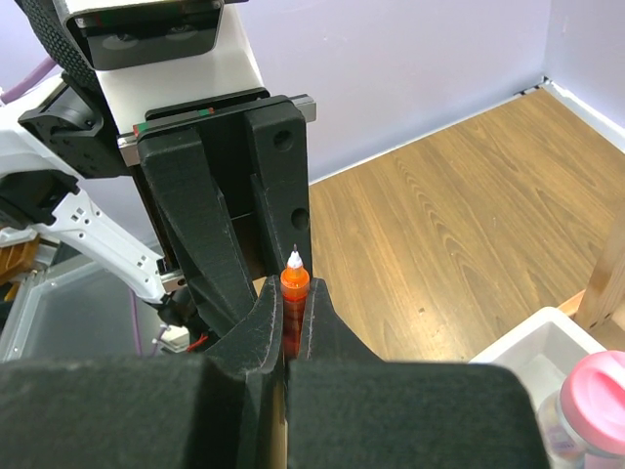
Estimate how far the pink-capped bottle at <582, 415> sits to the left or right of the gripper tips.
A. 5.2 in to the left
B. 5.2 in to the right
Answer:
B
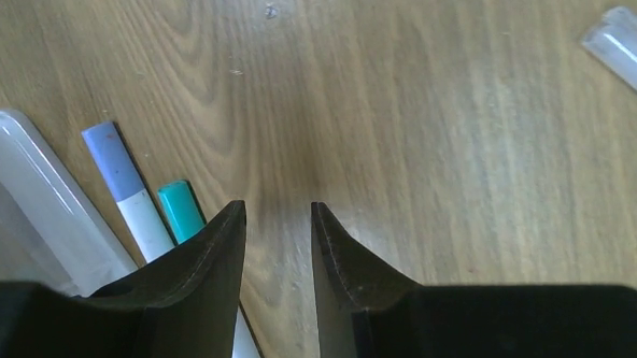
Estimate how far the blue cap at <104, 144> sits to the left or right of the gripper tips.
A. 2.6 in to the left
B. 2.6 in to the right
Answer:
A
